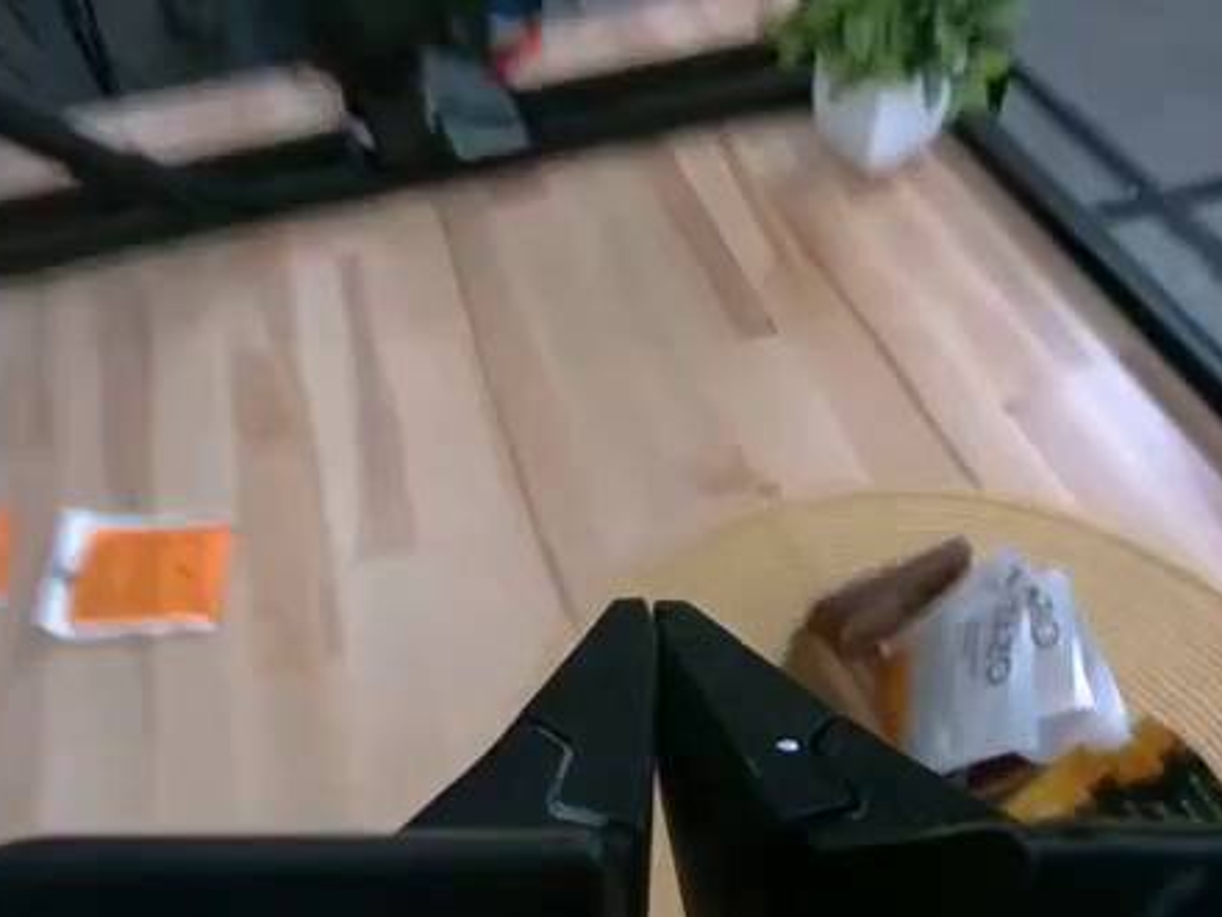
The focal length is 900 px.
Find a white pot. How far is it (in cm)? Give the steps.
Pixel: (887, 106)
Edges: (813, 118), (940, 132)
Size in the image = sqrt((940 - 813)**2 + (132 - 118)**2) = 128 px
Real size ~ 8.1 cm
Distance from the camera = focal length * real size / size in the image = 900 * 8.1 / 128 = 57.0 cm
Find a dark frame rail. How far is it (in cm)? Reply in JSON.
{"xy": [115, 154], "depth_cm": 54.2}
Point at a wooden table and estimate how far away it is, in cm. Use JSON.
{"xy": [531, 390], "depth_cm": 49.6}
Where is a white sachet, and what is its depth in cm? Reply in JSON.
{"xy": [1017, 668], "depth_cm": 30.4}
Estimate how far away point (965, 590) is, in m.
0.324
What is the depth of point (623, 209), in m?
0.586
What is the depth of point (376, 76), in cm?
55.4
